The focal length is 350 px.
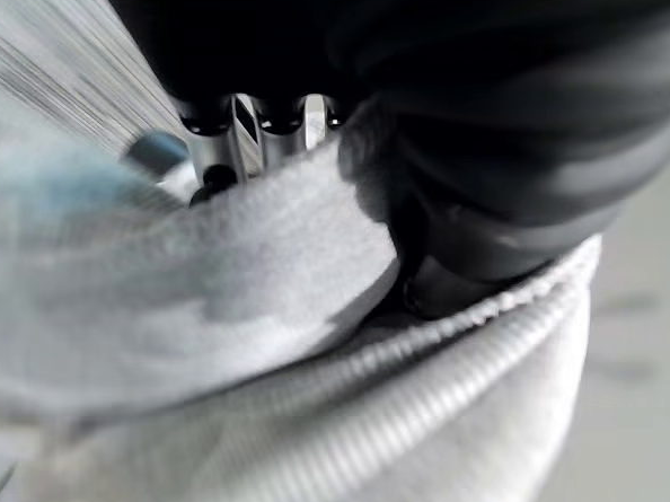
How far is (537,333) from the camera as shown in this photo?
7.0 cm

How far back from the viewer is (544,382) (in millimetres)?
73

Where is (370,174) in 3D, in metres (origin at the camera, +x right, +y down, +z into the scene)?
(0.008, -0.017, 0.079)

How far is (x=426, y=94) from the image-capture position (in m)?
0.064

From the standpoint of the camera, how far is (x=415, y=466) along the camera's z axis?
0.076 metres

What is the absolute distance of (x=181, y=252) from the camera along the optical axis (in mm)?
75

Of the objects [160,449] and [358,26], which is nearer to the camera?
[358,26]

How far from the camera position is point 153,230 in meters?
0.075

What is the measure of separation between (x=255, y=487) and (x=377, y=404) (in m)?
0.038

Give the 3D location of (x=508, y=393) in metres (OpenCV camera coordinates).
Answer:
(0.037, 0.030, 0.074)

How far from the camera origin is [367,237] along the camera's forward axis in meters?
0.080

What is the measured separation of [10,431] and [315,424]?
0.259ft

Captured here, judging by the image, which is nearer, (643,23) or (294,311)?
(643,23)

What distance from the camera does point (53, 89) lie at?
0.590 m

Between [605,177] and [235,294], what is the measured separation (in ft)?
0.245

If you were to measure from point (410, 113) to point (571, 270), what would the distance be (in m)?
0.047

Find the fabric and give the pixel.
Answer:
(249, 357)

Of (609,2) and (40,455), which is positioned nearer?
(609,2)
